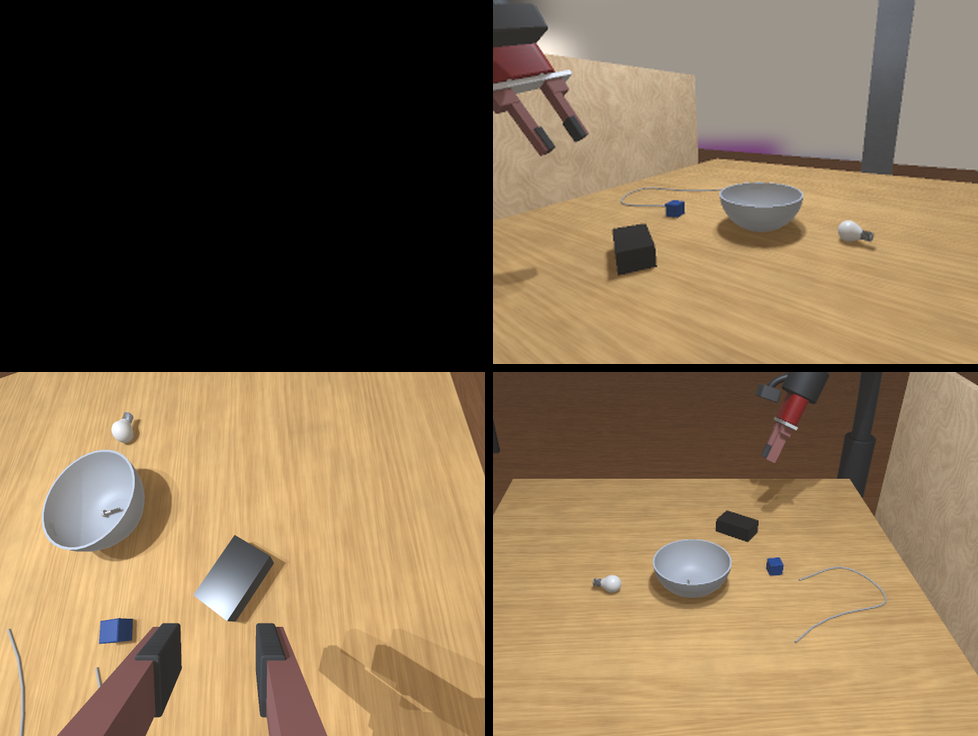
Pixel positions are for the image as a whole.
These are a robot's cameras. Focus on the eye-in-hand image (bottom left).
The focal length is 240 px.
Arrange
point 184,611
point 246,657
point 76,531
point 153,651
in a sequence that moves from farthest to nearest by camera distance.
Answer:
point 76,531, point 184,611, point 246,657, point 153,651

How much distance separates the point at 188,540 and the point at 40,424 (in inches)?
16.68

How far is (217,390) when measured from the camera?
14.10 inches

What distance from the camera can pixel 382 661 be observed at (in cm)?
20.8

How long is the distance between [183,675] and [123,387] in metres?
0.477

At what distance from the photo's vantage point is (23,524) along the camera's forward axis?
1.255ft

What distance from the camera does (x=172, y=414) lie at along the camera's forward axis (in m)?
0.368

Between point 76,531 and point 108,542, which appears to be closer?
point 108,542

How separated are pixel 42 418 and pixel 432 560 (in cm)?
66.4

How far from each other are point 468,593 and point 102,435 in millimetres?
522

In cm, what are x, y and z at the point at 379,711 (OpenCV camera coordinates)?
(11.4, 13.1, 19.9)

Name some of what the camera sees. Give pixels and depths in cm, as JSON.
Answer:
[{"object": "cube", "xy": [116, 631], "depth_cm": 25.6}, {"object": "block", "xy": [234, 579], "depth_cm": 23.4}, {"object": "bulb", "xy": [123, 429], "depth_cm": 35.0}, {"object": "bolt", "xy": [106, 513], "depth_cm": 32.9}, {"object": "bowl", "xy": [90, 497], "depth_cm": 33.7}]

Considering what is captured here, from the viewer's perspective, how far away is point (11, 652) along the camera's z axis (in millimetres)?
315

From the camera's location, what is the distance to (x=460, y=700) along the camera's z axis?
18.8 cm

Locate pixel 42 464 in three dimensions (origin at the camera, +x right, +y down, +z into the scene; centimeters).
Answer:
(-34.9, -15.6, 41.6)

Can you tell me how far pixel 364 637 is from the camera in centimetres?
21.7

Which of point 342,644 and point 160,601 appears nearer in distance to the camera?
point 342,644

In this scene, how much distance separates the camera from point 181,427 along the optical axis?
0.354 metres
